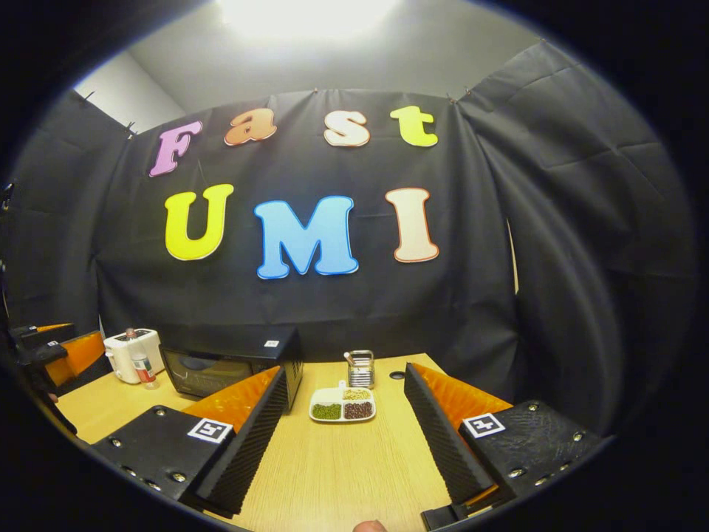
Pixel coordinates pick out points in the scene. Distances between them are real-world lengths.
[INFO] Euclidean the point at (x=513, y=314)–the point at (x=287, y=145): 108.2cm.
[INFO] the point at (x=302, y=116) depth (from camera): 72.4cm.
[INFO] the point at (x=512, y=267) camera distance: 73.1cm.
